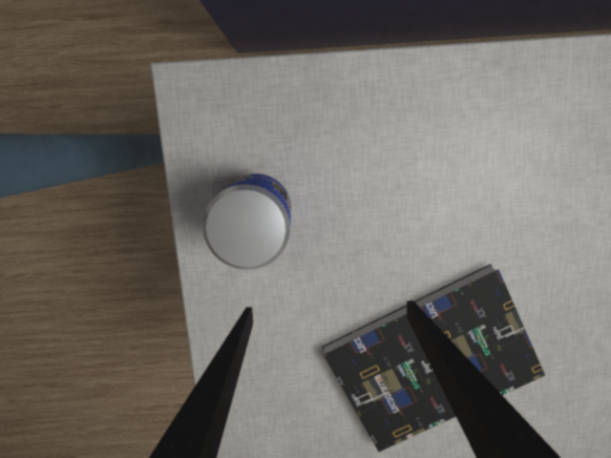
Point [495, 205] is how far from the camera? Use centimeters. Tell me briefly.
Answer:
46 cm or so.
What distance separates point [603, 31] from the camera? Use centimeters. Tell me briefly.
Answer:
Around 123 cm.
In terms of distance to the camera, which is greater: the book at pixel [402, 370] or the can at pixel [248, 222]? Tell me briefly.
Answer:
That's the book.
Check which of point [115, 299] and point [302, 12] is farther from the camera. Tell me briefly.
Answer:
Point [115, 299] is the farther one.
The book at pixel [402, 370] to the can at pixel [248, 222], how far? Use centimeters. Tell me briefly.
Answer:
Looks like 27 cm.
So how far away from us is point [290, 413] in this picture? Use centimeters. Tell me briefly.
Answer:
About 52 cm.
